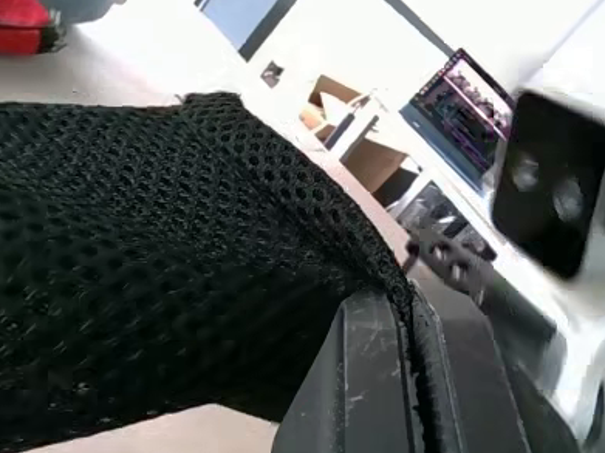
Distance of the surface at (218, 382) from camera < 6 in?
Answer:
Yep
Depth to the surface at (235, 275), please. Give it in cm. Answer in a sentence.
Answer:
The range from the camera to the surface at (235, 275) is 9.6 cm.
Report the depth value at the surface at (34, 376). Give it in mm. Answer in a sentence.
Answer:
The z-distance from the camera to the surface at (34, 376) is 82 mm.
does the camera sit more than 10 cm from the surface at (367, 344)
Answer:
Nope
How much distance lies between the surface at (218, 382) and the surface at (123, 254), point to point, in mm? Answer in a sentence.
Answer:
The segment joining the surface at (218, 382) and the surface at (123, 254) has a length of 24 mm.
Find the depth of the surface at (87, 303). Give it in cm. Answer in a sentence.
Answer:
In this image, the depth of the surface at (87, 303) is roughly 8.7 cm.
